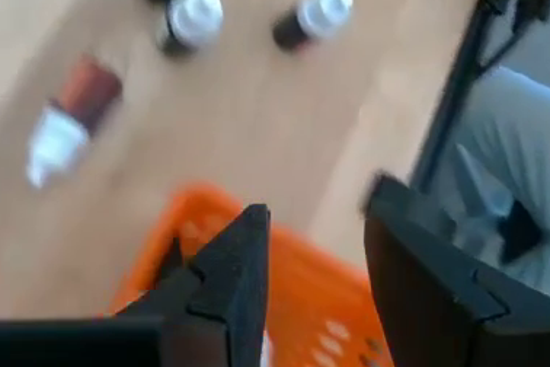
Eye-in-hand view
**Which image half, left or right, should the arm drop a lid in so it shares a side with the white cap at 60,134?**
left

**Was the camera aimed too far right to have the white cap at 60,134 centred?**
yes

